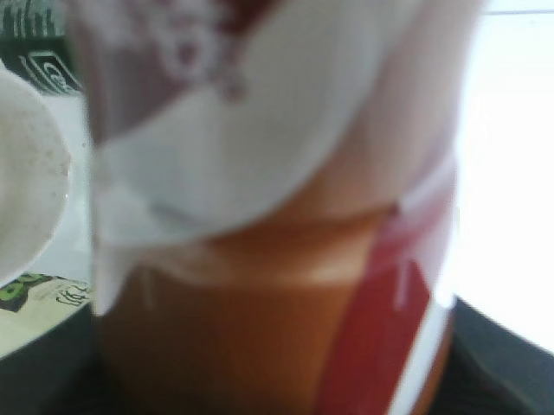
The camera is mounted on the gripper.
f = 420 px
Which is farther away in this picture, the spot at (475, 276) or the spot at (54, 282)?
Probably the spot at (475, 276).
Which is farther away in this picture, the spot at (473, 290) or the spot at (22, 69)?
Probably the spot at (473, 290).
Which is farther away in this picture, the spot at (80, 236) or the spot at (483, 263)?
Probably the spot at (483, 263).
